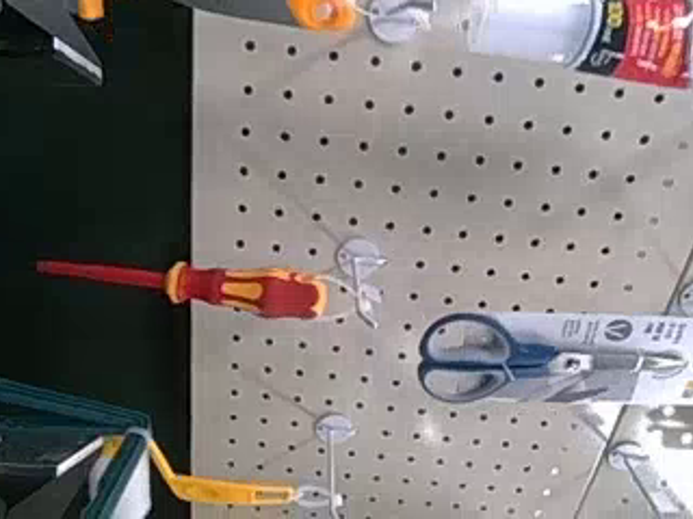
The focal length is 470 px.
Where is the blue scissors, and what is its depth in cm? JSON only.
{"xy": [477, 360], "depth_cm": 31.1}
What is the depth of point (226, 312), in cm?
40.0
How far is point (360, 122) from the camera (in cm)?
33.8
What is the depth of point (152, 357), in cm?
43.3
